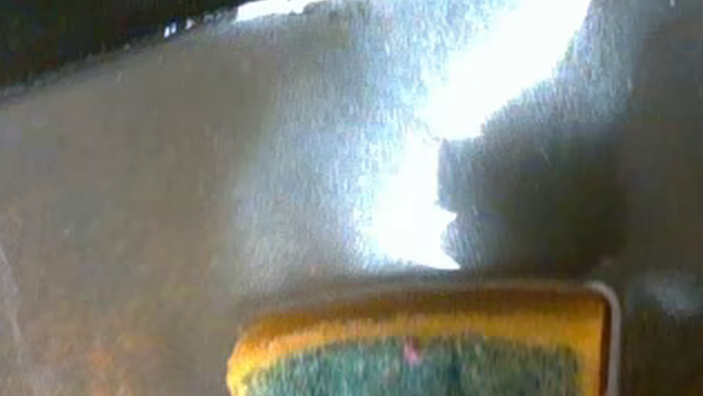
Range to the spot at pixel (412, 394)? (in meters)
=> 0.092 m
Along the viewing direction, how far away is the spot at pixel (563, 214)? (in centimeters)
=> 11.0 cm
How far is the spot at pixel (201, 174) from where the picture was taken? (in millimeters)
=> 123 mm
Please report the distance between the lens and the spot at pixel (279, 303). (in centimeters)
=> 12.1 cm
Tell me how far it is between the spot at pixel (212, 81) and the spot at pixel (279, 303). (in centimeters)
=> 3.8 cm
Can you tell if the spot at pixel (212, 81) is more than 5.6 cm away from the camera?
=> yes
